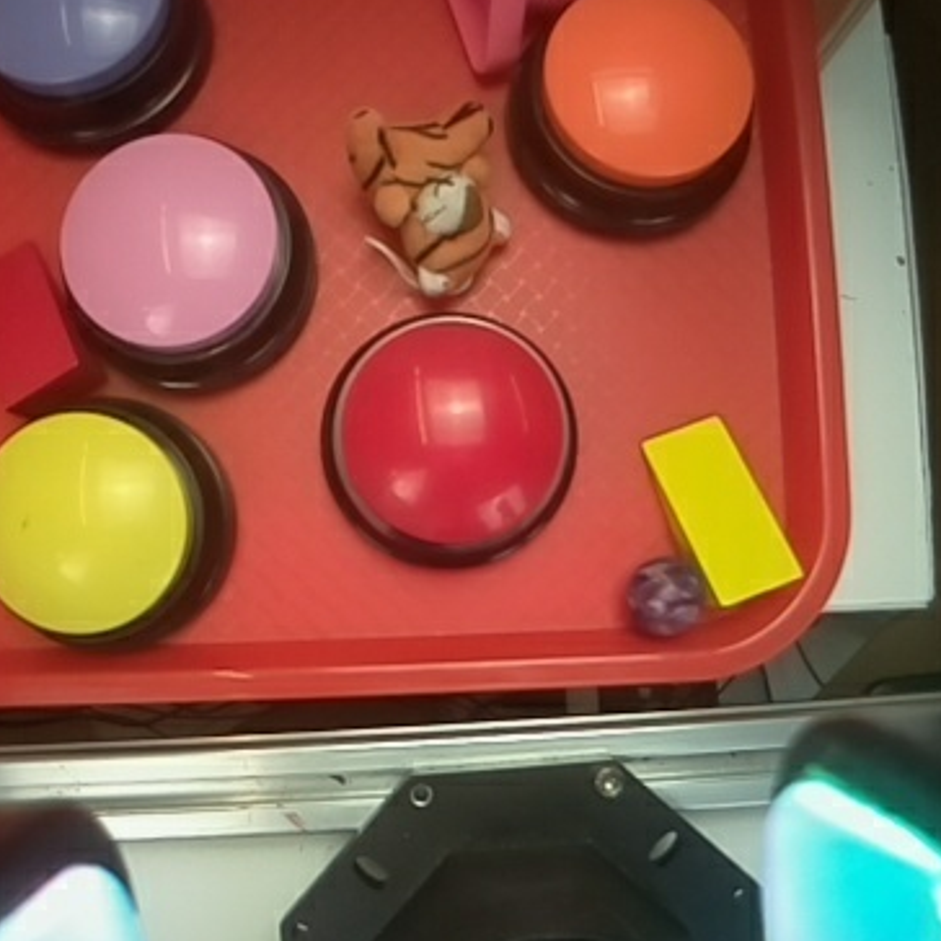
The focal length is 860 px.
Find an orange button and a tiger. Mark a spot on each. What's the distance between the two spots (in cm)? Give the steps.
Orange button: at (644, 86), depth ≈ 27.3 cm
Tiger: at (427, 187), depth ≈ 27.5 cm
Gap in the image plane ≈ 7.9 cm
Depth gap = 27.5 - 27.3 = 0.2 cm
Distance = sqrt(gap in the image plane^2 + depth gap^2) = sqrt(7.9^2 + 0.2^2) = 7.9 cm
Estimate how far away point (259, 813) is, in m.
0.285
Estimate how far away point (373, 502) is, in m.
0.279
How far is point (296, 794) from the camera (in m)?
0.286
